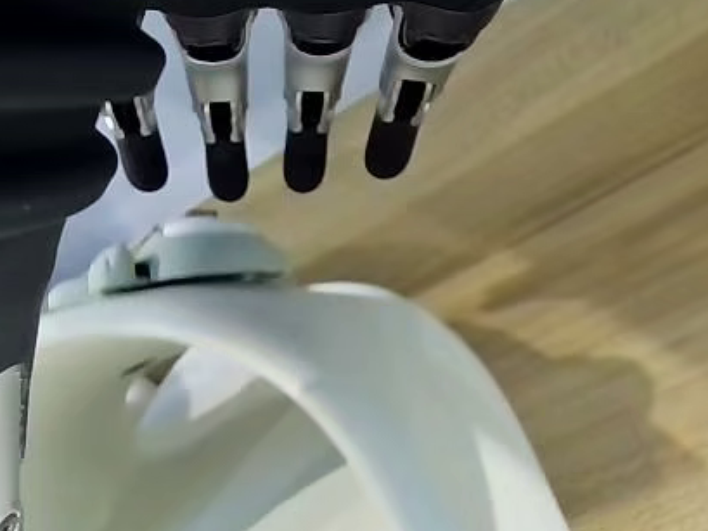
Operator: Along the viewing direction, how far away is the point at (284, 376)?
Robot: About 10.7 cm from the camera.
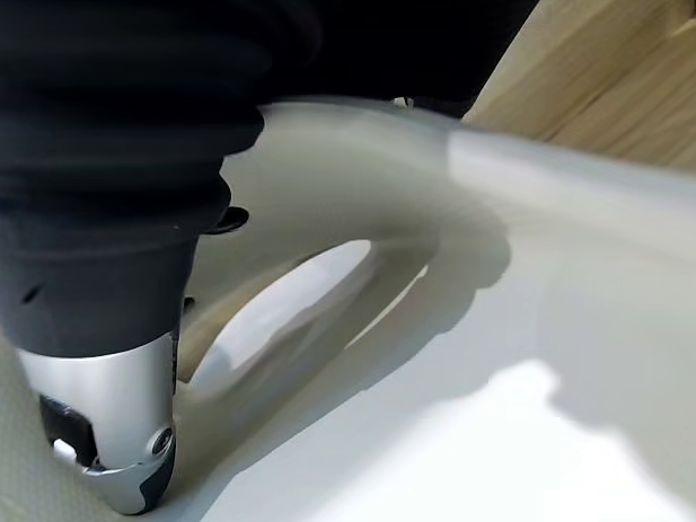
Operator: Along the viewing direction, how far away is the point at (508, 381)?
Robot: About 10.6 cm from the camera.
